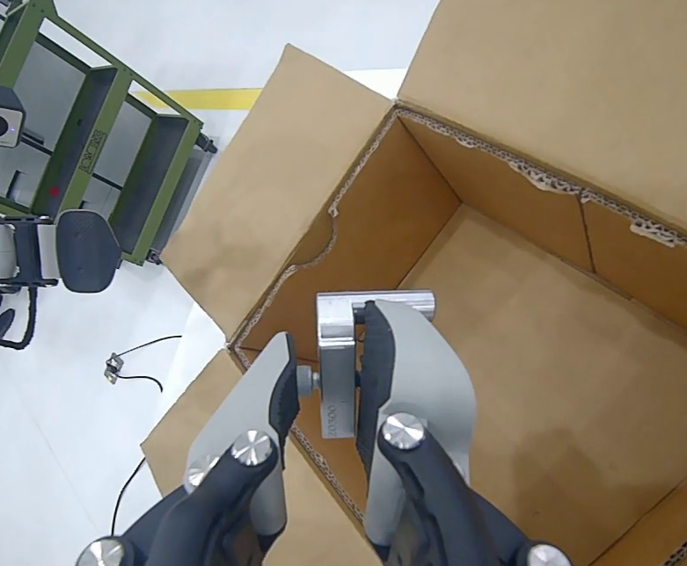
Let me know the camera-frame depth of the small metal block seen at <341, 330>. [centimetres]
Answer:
Depth: 12.5 centimetres.
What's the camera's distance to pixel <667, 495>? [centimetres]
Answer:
27.4 centimetres.
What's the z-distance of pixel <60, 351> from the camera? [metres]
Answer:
That's 2.127 metres.
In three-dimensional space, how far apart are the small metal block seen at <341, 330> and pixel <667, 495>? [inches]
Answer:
That's roughly 12.3 inches.
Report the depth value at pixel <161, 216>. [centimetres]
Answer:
Pixel <161, 216> sits about 178.0 centimetres away.
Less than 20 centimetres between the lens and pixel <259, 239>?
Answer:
nope
